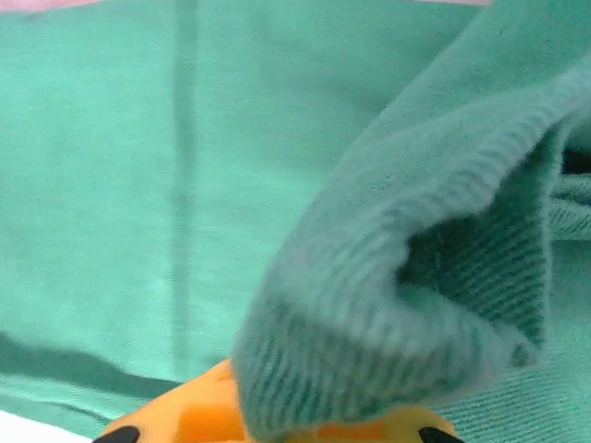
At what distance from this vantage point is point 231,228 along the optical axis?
22.6 cm

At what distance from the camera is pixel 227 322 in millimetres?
227

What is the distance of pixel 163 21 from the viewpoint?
0.235m

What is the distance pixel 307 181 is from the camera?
0.216m

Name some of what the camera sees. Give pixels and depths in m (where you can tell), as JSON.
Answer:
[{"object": "flat cloth", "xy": [91, 166], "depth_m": 0.247}, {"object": "pants", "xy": [398, 310]}]

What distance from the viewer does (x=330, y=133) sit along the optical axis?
213 millimetres

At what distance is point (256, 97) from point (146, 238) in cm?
9.8

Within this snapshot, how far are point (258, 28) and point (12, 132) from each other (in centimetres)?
16.9

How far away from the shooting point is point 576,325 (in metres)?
0.184

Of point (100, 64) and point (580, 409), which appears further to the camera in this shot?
point (100, 64)

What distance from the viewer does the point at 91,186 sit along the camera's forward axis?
24.7 cm

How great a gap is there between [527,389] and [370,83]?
0.494 feet

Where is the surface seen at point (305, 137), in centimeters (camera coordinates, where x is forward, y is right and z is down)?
(21.6, 0.5, -4.2)

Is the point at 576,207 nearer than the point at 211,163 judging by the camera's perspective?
Yes

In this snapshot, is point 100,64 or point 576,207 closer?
point 576,207

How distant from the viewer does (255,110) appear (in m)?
0.222

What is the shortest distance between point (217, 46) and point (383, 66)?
0.088 m

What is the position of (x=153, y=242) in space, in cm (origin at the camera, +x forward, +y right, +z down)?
(23.7, -7.9, 1.2)
